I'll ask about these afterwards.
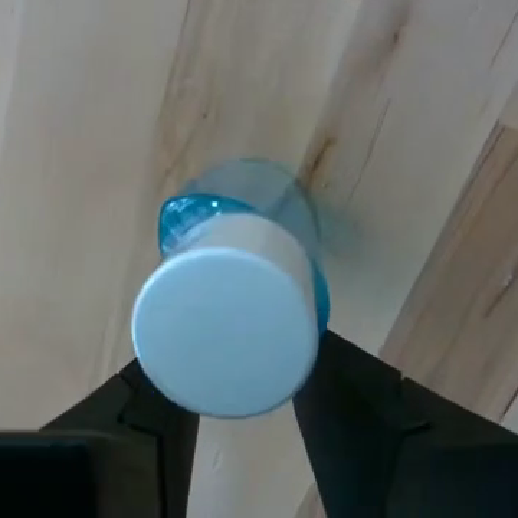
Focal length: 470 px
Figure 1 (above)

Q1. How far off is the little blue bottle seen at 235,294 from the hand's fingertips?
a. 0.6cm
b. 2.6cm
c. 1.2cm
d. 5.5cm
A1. d.

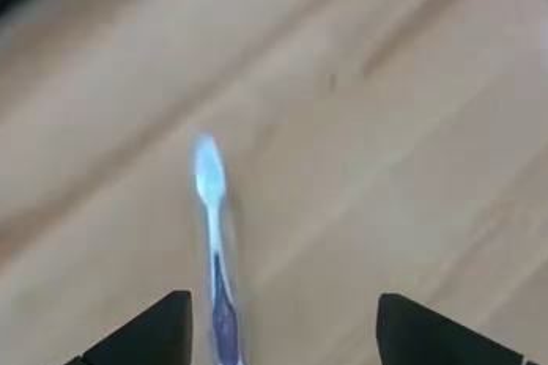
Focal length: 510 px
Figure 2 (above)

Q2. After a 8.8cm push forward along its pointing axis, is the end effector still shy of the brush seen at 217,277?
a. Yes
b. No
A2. a.

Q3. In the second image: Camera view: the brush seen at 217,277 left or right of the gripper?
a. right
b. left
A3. b.

